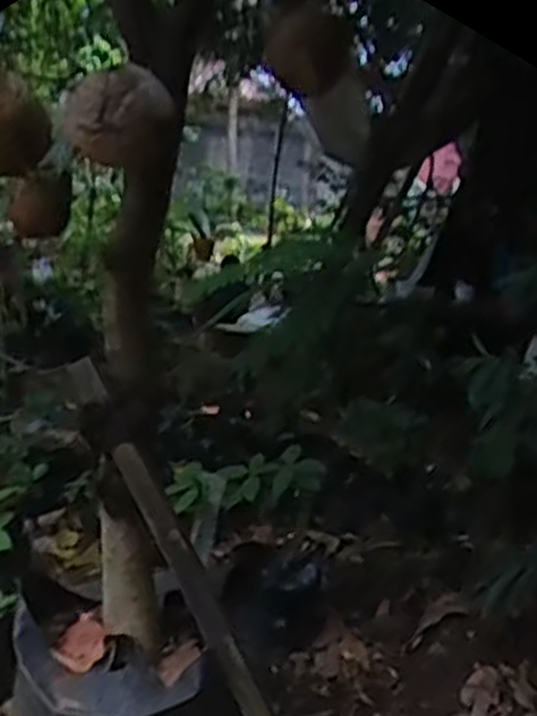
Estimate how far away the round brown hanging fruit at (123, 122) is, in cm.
112.5
